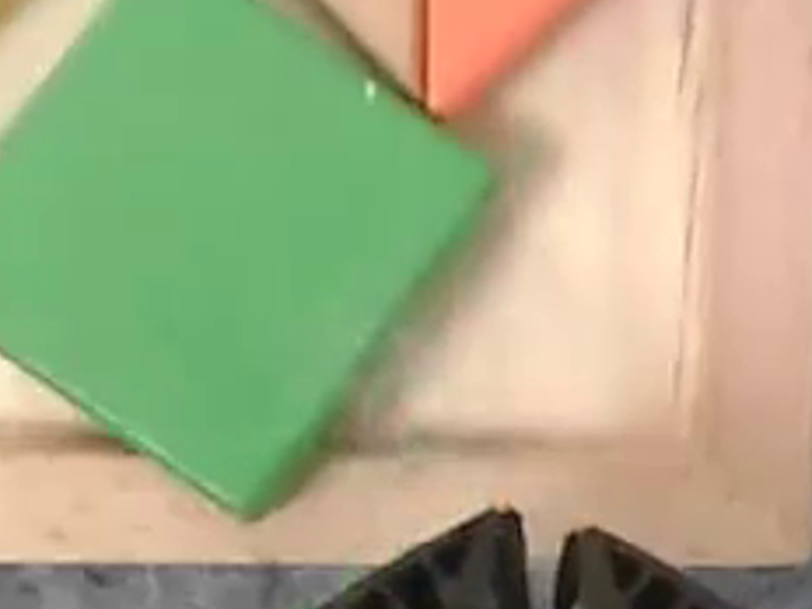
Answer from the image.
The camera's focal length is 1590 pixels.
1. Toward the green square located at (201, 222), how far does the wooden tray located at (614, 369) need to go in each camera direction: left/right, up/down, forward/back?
Left: 0.035 m, up: 0.013 m, back: 0.011 m
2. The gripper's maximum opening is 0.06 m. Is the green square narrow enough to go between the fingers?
Yes
